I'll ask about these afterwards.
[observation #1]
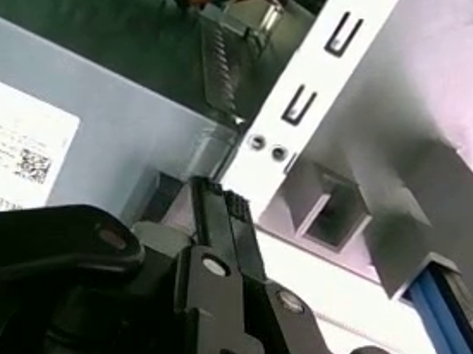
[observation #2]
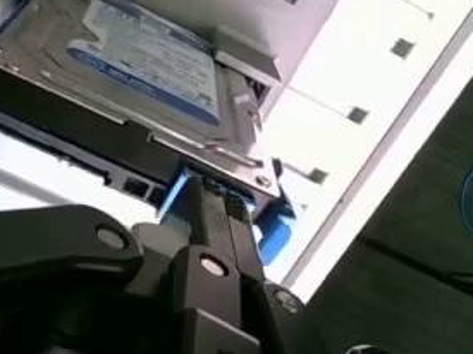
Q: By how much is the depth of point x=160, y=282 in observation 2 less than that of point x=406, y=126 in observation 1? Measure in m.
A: 0.267 m.
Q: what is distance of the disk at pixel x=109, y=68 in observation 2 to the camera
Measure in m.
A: 0.237 m.
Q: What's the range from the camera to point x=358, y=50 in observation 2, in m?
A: 0.364 m.
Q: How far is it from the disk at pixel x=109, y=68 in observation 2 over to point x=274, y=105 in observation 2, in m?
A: 0.149 m.
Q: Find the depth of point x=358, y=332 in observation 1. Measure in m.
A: 0.450 m.
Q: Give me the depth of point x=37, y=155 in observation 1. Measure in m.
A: 0.213 m.
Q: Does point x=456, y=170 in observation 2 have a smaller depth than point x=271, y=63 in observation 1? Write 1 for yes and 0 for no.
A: 0
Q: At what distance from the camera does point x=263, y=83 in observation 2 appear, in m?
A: 0.319 m.
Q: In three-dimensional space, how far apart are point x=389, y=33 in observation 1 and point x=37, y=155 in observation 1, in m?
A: 0.214 m.
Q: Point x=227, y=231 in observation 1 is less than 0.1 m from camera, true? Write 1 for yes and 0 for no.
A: 0
